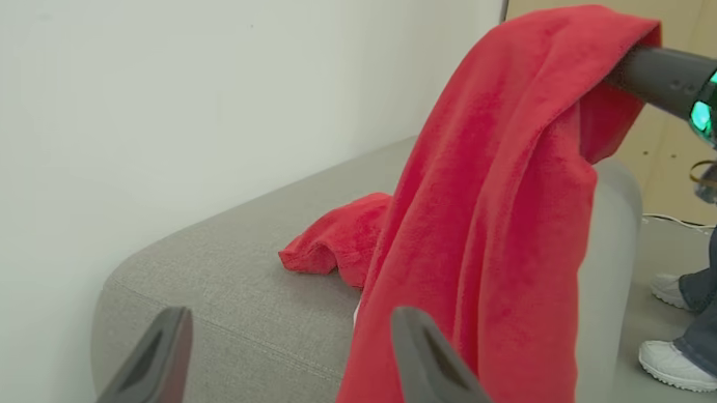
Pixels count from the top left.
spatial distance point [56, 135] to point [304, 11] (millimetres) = 492
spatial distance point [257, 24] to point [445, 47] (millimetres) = 801
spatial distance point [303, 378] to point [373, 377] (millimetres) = 187
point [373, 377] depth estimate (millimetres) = 273
